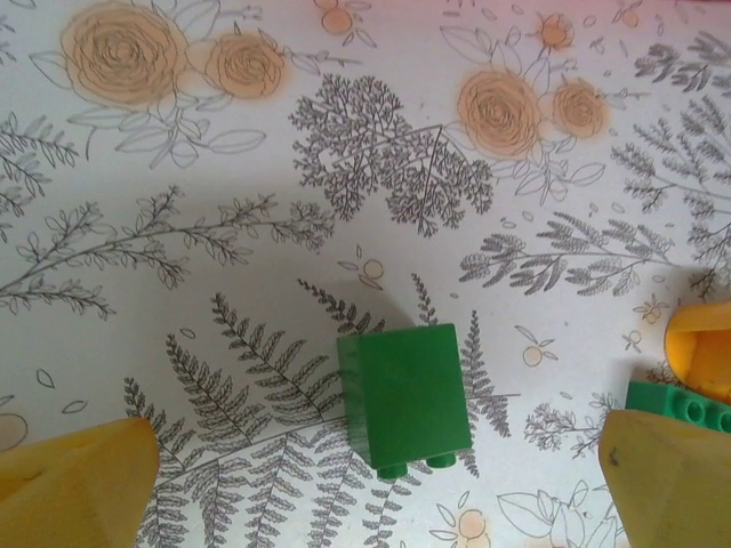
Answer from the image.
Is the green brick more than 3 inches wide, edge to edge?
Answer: No.
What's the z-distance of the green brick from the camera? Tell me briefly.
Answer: It's about 5.1 inches away.
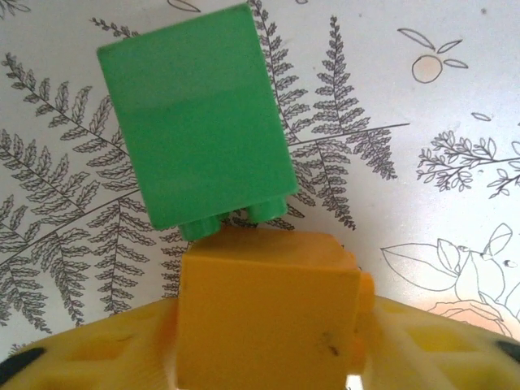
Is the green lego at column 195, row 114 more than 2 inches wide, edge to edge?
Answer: No.
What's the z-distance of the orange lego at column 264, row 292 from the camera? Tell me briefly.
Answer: It's about 2.7 inches away.
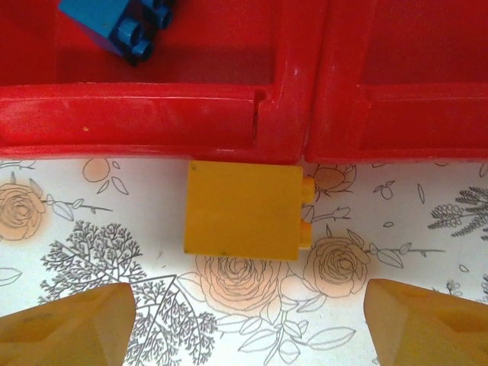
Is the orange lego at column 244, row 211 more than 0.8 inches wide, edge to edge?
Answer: Yes.
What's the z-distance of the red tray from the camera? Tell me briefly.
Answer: It's about 3.7 inches away.
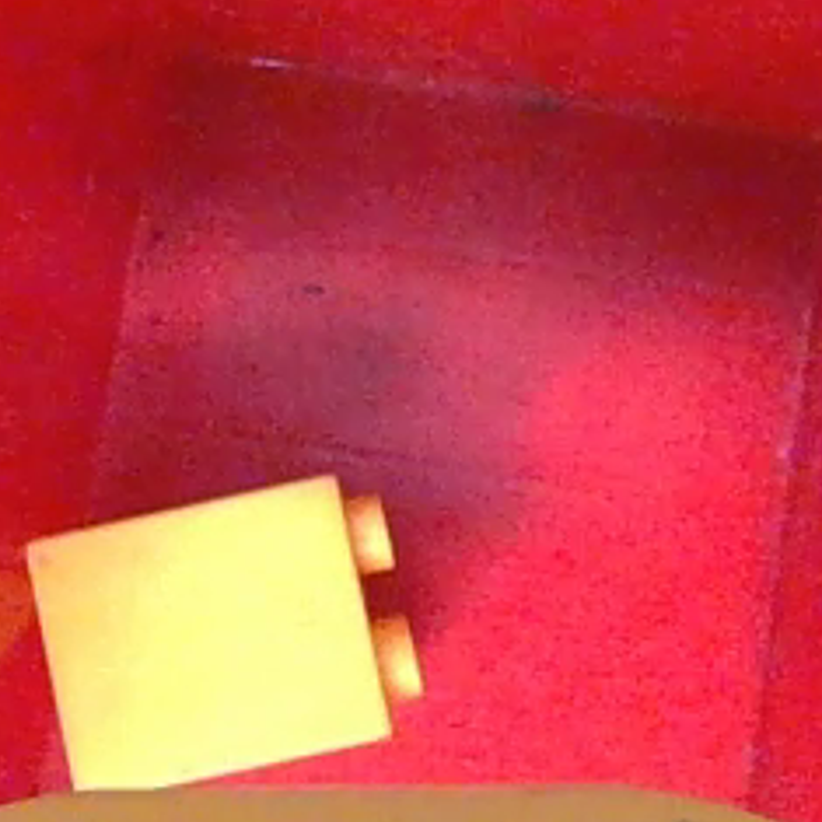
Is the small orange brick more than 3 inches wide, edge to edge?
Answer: No.
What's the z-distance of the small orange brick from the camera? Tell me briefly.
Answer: It's about 6.4 inches away.
